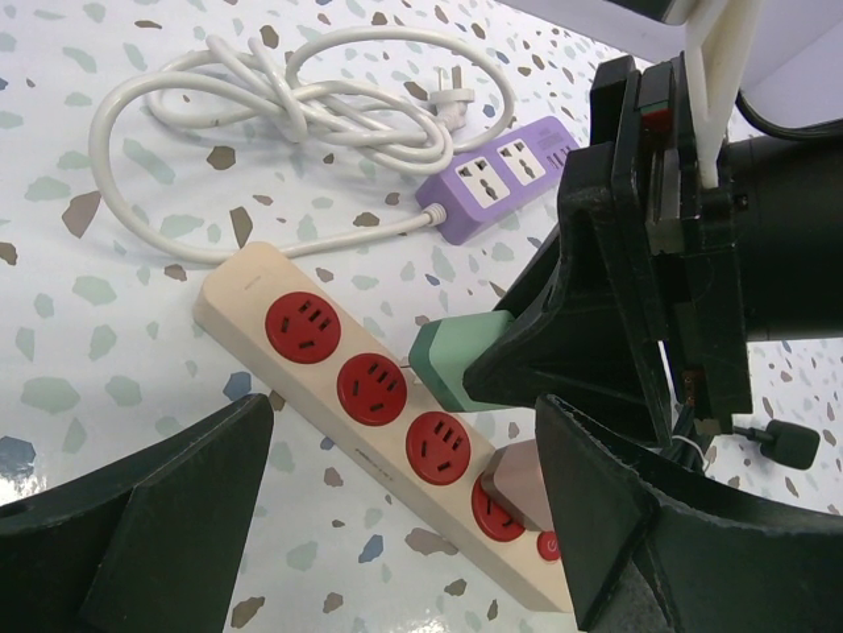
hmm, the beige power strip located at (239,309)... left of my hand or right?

Left.

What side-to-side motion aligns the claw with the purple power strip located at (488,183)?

49 mm to the right.

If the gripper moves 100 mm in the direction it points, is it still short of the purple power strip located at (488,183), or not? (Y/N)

Y.

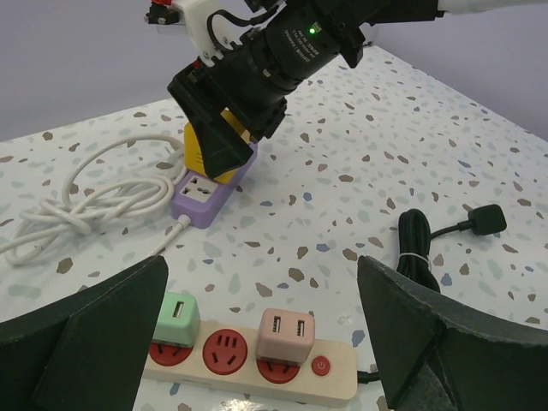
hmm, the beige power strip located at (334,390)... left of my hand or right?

Right.

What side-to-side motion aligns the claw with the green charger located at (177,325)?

64 mm to the left.

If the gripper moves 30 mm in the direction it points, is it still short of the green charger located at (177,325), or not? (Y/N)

N.

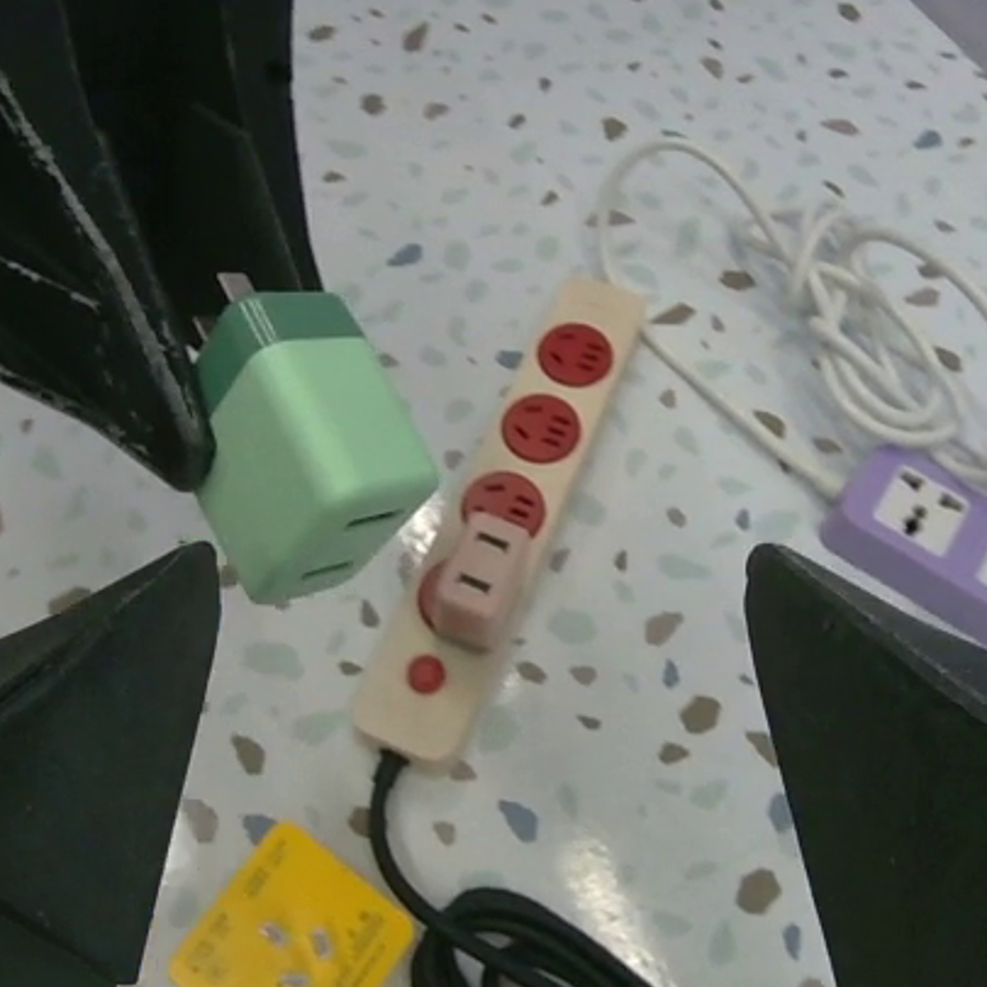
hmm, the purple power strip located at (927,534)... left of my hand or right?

Right.

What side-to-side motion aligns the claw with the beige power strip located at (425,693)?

24 mm to the left.

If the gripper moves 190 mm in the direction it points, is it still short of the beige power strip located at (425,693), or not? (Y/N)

N.

